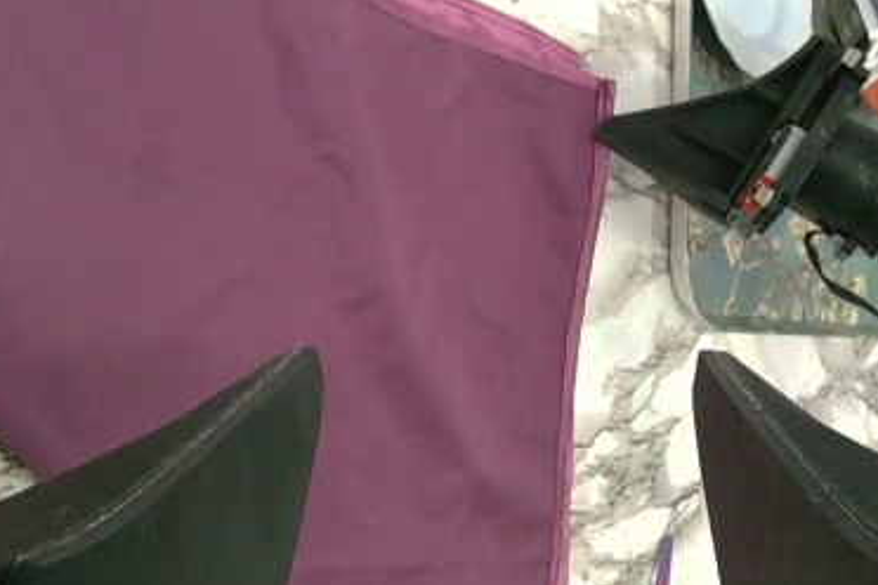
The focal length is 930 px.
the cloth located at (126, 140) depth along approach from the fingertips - 15.6 centimeters
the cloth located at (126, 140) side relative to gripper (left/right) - Left
